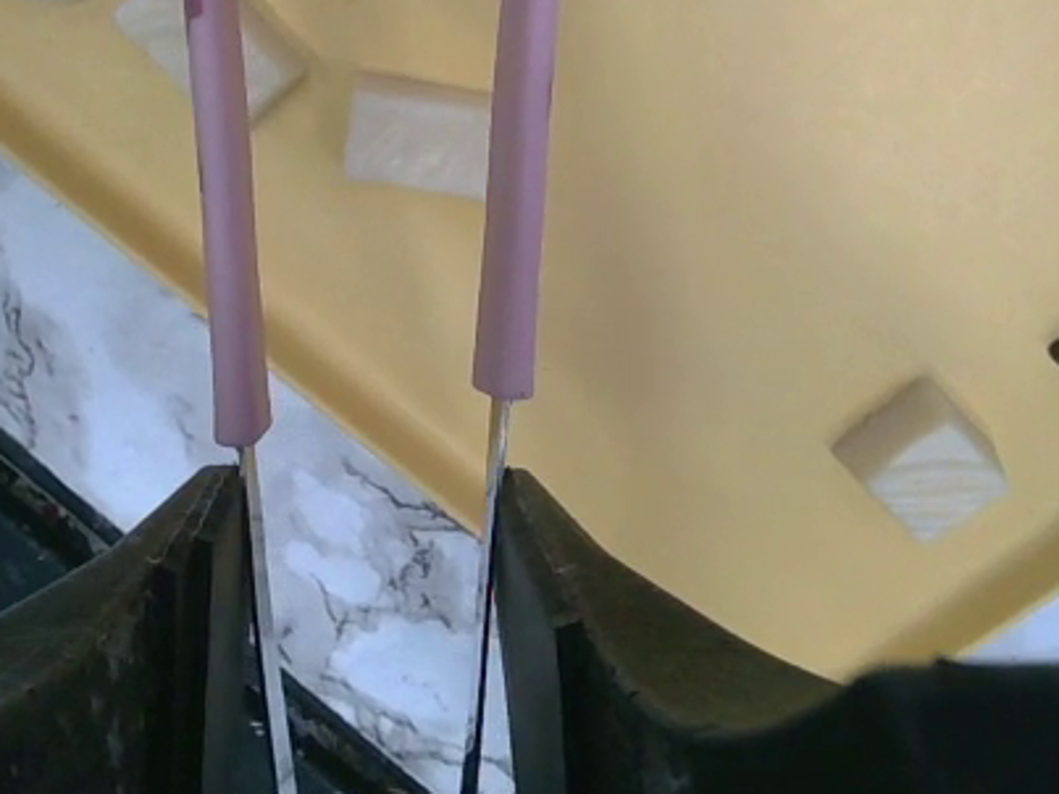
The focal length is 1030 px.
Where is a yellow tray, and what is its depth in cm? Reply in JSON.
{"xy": [902, 93], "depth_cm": 20.5}
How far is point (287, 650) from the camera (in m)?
0.283
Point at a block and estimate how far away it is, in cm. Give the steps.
Position in the image: (918, 453)
Edges: (879, 411), (973, 514)
Apparent size = sqrt((973 - 879)**2 + (514 - 411)**2) = 139 px
Real size ~ 2.9 cm
Distance from the camera = focal length * real size / apparent size = 1030 * 2.9 / 139 = 21.5 cm
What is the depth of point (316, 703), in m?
0.292
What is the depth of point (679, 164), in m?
0.216
